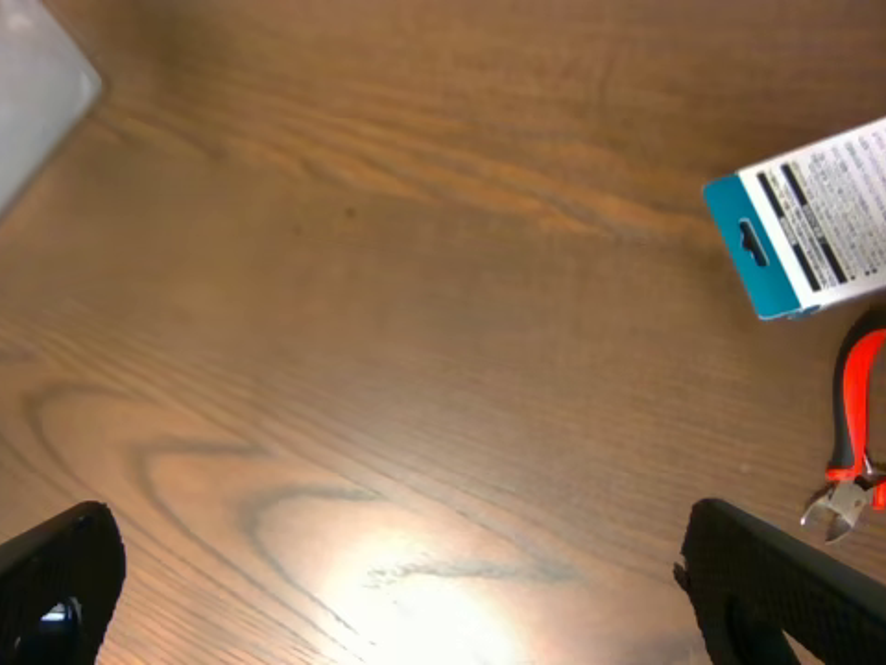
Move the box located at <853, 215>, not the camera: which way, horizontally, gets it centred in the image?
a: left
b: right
a
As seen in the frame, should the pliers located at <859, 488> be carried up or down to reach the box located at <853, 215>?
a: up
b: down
a
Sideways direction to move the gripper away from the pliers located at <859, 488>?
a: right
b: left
b
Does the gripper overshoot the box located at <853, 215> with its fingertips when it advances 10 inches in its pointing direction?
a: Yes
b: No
a
